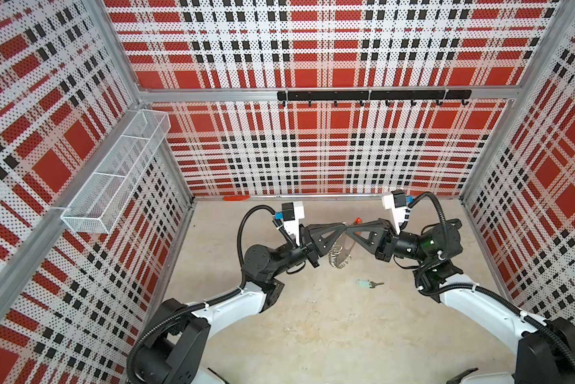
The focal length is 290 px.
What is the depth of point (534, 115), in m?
0.896
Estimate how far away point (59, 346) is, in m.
0.648
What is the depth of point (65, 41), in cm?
68.0
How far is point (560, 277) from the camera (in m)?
0.797
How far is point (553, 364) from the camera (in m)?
0.421
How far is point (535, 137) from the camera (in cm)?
88.9
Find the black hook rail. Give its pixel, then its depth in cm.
(465, 96), 90.9 cm
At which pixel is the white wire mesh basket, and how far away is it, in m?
(95, 211), 0.693 m
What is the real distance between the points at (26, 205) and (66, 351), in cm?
33.8
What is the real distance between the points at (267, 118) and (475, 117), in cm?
72.2
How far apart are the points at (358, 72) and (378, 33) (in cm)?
11.2
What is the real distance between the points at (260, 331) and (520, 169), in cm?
98.1
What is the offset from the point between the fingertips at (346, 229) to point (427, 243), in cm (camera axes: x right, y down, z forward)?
15.8, 2.7, -5.9
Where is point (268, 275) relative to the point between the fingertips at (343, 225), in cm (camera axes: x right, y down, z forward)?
-16.6, 11.0, -2.2
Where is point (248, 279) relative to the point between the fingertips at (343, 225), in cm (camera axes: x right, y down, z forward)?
-21.0, 11.8, -1.9
